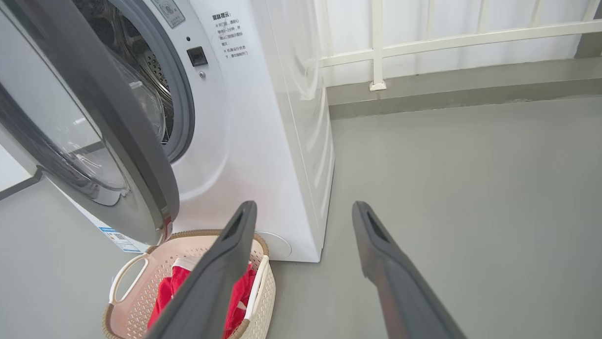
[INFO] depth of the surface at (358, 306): 44.4 cm.
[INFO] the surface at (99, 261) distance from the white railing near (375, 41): 125.2 cm.
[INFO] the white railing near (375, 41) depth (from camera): 98.0 cm.
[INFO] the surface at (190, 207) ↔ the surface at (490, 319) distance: 56.6 cm.
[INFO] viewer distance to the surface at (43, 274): 70.6 cm.
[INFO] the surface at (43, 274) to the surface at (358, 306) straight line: 96.6 cm.
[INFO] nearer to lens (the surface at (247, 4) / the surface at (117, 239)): The surface at (247, 4).
